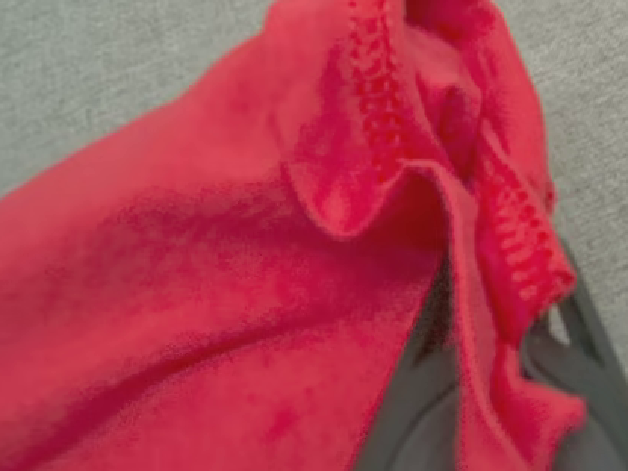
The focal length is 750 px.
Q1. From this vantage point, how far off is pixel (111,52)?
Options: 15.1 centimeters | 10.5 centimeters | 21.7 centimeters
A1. 21.7 centimeters

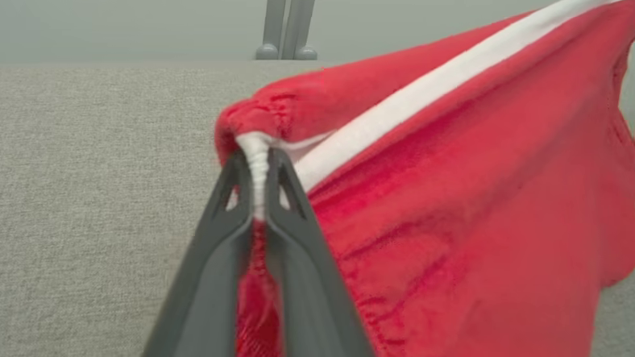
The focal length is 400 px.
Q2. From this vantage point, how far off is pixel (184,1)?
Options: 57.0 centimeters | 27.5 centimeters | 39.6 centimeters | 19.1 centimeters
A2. 57.0 centimeters

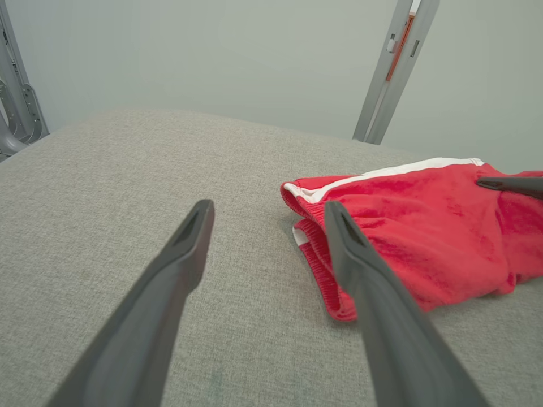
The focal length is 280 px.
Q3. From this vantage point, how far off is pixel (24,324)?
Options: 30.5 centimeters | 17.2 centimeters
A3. 17.2 centimeters

